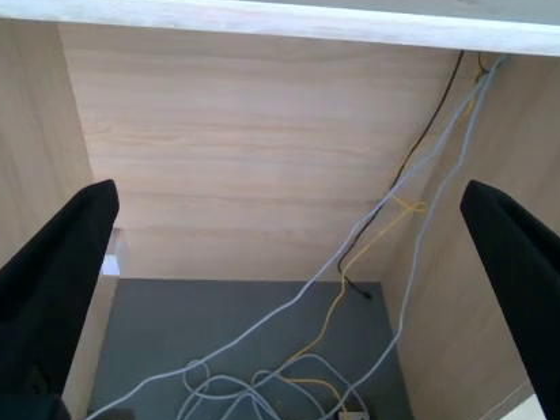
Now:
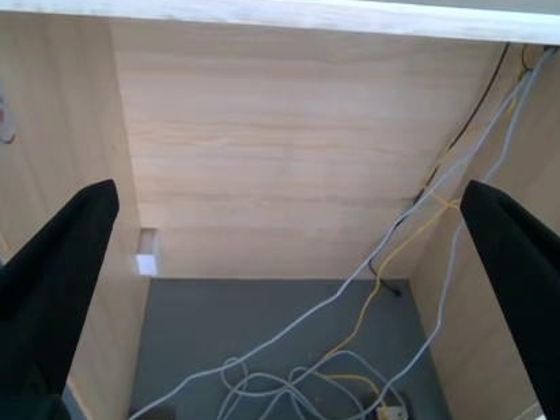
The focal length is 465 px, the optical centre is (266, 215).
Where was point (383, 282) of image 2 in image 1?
[353, 284]
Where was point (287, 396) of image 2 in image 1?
[248, 399]
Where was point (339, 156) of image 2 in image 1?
[300, 158]
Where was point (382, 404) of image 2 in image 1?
[343, 409]
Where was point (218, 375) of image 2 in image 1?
[179, 377]
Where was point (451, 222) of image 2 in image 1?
[417, 225]
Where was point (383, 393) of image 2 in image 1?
[345, 398]
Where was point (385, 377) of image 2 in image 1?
[349, 381]
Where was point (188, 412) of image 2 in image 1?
[147, 414]
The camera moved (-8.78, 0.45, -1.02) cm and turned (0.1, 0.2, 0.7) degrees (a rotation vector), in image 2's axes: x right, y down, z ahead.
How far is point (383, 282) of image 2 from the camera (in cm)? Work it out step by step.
Same point in image 1: (353, 284)
Lens distortion: small
Without the rotation = (353, 284) rotated by (-0.1, -0.2, -0.7) degrees = (352, 284)
Disparity in x = 352 - 383 = -31 px
Pixels from centre = 352 - 266 = 86 px
Depth = (focal length * move right - pixels from centre * move ahead) / disparity = (465 * (-8.78) - 86 * (-1.02)) / (-31) = (-4082.7 - (-87.72)) / (-31) = -3994.98 / (-31) = 128.9 cm
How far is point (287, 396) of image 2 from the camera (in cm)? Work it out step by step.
Same point in image 1: (248, 399)
Lens distortion: small
Without the rotation = (248, 399) rotated by (-0.1, -0.2, -0.7) degrees = (249, 400)
Disparity in x = 249 - 287 = -38 px
Pixels from centre = 249 - 266 = -17 px
Depth = (focal length * move right - pixels from centre * move ahead) / disparity = (465 * (-8.78) - (-17) * (-1.02)) / (-38) = (-4082.7 - 17.34) / (-38) = -4100.04 / (-38) = 107.9 cm
